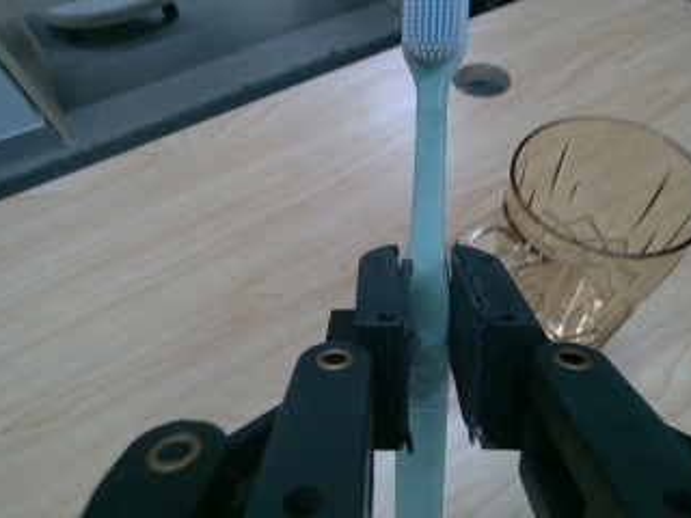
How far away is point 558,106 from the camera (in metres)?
0.364

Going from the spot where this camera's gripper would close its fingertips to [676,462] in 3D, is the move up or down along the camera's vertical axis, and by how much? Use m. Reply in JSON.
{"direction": "down", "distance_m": 0.016}

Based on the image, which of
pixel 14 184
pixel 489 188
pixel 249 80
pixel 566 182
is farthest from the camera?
pixel 249 80

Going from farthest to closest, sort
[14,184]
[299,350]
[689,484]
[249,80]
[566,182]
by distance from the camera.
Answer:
1. [249,80]
2. [14,184]
3. [299,350]
4. [566,182]
5. [689,484]

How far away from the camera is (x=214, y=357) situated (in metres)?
0.263

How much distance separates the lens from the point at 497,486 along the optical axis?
20.9 centimetres

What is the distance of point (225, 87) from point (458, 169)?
1.297m

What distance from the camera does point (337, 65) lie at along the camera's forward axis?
1.533 metres

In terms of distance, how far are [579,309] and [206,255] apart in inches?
8.74

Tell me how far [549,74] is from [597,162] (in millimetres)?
216

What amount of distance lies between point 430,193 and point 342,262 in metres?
0.198

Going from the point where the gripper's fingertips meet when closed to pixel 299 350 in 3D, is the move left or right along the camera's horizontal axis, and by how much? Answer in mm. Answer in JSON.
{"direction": "left", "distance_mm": 43}

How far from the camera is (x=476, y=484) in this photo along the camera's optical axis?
21.0 centimetres

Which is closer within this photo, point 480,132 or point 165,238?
point 165,238

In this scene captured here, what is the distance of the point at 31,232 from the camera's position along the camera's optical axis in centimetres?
33.4

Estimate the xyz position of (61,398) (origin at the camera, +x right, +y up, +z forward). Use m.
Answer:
(-0.151, -0.074, 0.258)

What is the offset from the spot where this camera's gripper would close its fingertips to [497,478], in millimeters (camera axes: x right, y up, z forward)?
(52, -95, 99)

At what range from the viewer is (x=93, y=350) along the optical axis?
0.273 meters

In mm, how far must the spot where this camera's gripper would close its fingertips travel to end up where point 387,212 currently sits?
207

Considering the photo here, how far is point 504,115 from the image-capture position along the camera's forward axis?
1.193 feet

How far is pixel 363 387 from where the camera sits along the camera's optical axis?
2.56 inches

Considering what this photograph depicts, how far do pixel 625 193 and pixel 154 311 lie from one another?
26.5 cm

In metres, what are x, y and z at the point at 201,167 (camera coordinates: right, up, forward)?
(-0.107, 0.069, 0.359)

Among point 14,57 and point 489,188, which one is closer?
point 489,188

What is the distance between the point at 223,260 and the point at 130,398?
3.75 inches

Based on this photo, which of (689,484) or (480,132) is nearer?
(689,484)

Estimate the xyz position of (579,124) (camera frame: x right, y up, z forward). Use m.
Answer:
(0.106, 0.061, 0.204)
